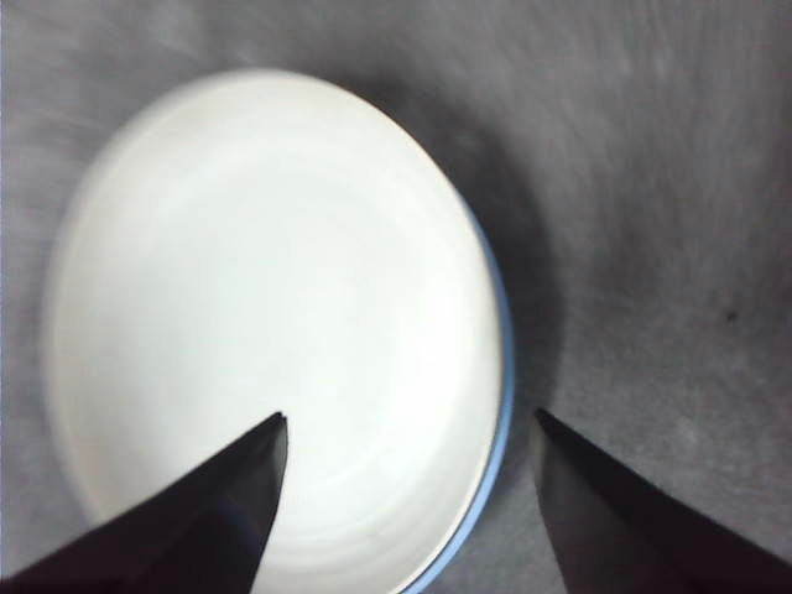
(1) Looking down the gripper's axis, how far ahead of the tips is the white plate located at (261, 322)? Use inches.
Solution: 4.4 in
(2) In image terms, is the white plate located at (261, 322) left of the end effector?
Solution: yes
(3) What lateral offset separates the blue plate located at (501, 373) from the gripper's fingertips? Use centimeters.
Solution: 2.8 cm right
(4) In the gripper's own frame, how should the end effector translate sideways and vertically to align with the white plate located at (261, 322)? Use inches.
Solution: 2.4 in left / 0.9 in down
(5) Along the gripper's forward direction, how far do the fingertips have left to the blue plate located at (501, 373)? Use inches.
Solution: 1.7 in
